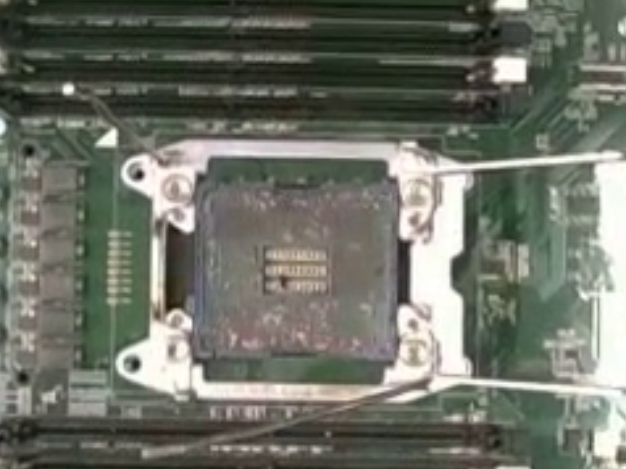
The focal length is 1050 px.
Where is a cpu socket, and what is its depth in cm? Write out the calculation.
Pixel: (301, 285)
Opposite edges: (151, 271), (451, 271)
Apparent size = 451 - 151 = 300 px
Physical size ~ 8.6 cm
Distance = focal length * physical size / apparent size = 1050 * 8.6 / 300 = 30.1 cm
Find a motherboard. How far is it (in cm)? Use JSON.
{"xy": [167, 256], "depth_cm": 30.4}
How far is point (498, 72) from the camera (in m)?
0.292
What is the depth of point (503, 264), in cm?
30.8
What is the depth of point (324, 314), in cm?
30.3
